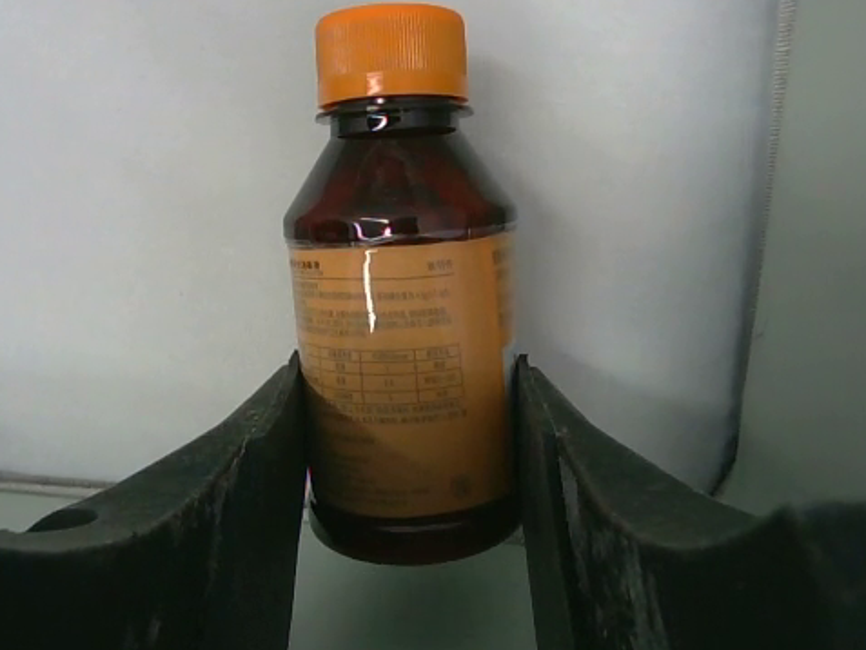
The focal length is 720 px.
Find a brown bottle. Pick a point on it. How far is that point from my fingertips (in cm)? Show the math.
Where the fingertips would meet: pixel (415, 383), depth ≈ 14.9 cm
Brown bottle: pixel (400, 222), depth ≈ 11.9 cm
Ahead = object depth - fingertip depth = 11.9 - 14.9 = -3.0 cm
Right of the fingertips ≈ -0.1 cm
Down from the fingertips ≈ -3.1 cm
Straight-line distance = √(ahead² + right² + down²) = √((-3.0)² + (-0.1)² + (-3.1)²) = 4.3 cm
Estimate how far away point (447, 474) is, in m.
0.124
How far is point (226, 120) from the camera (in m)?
0.172
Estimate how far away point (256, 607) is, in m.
0.098
